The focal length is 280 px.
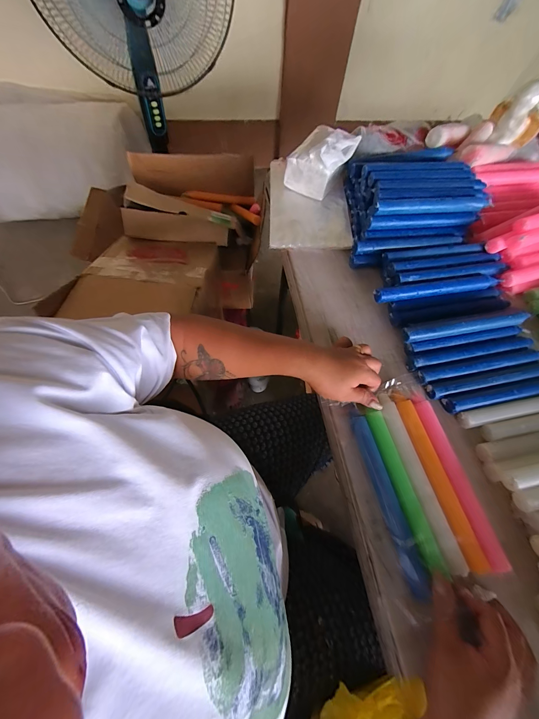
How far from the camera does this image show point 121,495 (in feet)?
0.598

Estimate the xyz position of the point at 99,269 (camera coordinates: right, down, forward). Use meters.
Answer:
(-0.382, -0.201, 0.617)

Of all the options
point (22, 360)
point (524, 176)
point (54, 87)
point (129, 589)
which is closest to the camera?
point (129, 589)

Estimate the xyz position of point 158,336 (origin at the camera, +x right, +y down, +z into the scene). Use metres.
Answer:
(-0.131, -0.027, 0.323)

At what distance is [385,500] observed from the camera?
32.6 centimetres

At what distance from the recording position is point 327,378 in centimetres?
33.0

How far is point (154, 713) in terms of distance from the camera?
0.150 meters

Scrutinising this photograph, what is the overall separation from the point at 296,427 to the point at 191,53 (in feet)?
3.050

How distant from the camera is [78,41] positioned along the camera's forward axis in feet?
2.059

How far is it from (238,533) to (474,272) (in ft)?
1.698

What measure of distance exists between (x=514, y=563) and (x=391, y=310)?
0.345 metres

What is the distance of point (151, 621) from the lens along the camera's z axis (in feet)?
0.529

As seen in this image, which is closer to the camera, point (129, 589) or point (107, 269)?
point (129, 589)

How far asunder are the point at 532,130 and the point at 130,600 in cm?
94.9

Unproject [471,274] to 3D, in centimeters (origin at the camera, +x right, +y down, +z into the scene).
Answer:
(33.3, -14.1, 45.4)

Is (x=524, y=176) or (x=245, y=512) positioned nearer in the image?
(x=245, y=512)

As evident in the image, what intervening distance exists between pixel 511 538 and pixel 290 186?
660mm

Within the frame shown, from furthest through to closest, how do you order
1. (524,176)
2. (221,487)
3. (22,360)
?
1. (524,176)
2. (221,487)
3. (22,360)

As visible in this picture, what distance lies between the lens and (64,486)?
165 millimetres

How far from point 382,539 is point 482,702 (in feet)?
0.414

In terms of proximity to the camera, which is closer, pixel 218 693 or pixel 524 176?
pixel 218 693

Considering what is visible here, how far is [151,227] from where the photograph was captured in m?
0.717

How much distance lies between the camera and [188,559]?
0.639 feet
